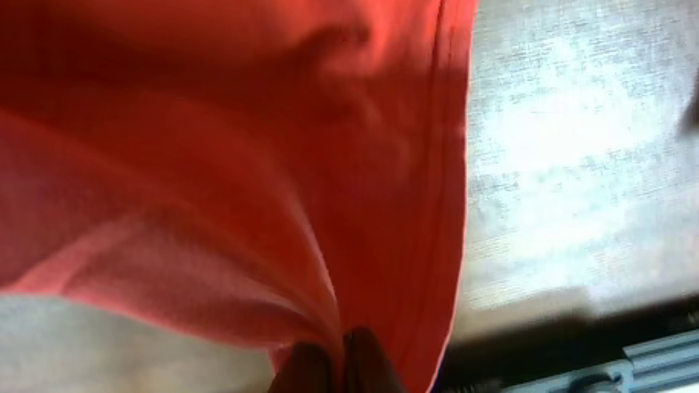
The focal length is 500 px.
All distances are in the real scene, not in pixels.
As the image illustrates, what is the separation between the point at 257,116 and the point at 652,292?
0.265 metres

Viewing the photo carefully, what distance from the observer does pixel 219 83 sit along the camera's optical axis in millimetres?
192

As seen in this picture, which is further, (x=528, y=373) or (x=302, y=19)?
(x=528, y=373)

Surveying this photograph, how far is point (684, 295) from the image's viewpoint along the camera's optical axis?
31.7 cm

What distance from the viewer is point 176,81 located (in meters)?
0.190

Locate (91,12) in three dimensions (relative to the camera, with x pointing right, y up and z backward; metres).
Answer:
(-0.094, 0.066, -0.172)

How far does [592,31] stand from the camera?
0.685ft

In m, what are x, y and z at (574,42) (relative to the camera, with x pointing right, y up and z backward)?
(0.096, 0.066, -0.210)

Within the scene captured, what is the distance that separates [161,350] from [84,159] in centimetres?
14.8

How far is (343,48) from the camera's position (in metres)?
0.189

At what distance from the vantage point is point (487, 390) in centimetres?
30.4

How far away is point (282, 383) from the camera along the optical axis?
0.229 ft

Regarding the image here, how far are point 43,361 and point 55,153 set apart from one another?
162 mm

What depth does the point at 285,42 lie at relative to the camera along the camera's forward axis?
0.186 m

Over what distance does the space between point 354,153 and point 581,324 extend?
206mm

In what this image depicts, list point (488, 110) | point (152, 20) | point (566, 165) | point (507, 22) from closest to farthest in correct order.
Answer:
point (152, 20)
point (507, 22)
point (488, 110)
point (566, 165)

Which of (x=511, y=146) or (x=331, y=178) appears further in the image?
(x=511, y=146)

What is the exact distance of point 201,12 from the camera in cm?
17.7

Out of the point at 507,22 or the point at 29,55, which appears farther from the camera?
the point at 507,22

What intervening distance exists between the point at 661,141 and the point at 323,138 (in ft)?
0.556

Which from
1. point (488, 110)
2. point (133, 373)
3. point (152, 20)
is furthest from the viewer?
point (133, 373)

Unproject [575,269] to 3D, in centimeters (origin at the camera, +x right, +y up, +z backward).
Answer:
(13.0, -4.2, -29.0)

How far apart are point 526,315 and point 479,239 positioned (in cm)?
7.5
